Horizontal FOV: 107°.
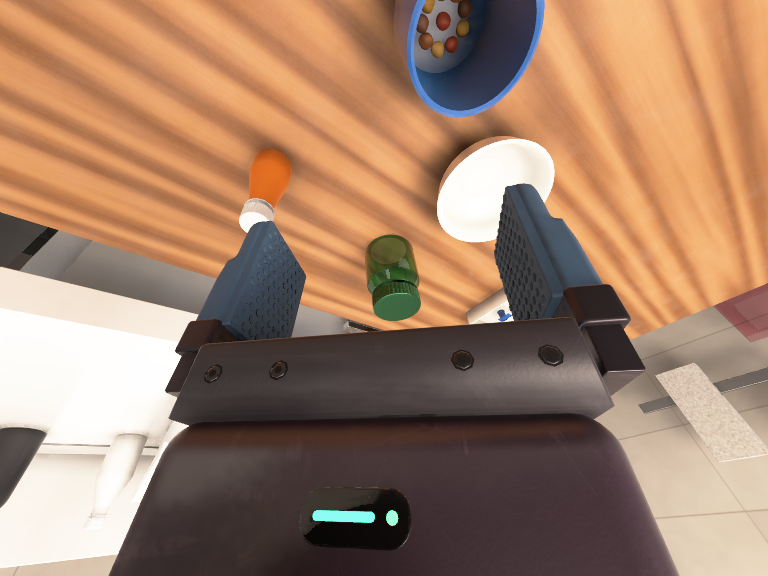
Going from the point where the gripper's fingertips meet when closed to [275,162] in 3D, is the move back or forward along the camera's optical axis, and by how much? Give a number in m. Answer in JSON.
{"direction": "forward", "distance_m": 0.130}

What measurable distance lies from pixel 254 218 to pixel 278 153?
0.090 meters

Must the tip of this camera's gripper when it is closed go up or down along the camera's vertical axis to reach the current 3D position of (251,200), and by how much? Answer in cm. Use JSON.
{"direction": "up", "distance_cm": 4.7}

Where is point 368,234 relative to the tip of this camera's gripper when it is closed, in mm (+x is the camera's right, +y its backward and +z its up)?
(-22, -237, 46)

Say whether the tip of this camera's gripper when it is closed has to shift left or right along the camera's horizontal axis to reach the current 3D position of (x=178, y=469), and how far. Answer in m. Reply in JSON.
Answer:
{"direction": "left", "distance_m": 0.044}

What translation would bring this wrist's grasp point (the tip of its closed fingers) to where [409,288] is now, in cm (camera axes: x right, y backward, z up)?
(2.6, -18.9, -2.3)

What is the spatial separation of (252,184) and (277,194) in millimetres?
21

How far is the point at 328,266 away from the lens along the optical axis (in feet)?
1.323

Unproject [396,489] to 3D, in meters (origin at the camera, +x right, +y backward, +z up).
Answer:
(0.002, -0.049, -0.035)

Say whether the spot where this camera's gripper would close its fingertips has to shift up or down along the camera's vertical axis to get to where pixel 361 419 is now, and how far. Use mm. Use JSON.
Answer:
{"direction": "down", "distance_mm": 51}

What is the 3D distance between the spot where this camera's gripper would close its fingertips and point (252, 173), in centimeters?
18.8

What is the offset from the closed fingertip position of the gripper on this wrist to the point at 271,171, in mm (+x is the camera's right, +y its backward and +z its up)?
(-102, -123, 81)

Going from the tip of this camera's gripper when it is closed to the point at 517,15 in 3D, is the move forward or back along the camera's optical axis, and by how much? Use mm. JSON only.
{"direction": "forward", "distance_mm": 42}

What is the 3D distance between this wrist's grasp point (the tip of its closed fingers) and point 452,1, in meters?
0.198

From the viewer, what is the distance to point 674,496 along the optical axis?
120.4cm

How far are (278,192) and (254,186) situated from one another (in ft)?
0.065

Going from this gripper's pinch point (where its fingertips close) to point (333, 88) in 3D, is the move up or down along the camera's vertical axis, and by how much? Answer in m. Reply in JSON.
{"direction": "up", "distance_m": 0.147}

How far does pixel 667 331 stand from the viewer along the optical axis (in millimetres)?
1387

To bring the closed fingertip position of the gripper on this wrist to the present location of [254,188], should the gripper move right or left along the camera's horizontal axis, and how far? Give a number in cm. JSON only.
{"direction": "left", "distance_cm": 11.1}

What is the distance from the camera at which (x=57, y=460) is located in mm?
666
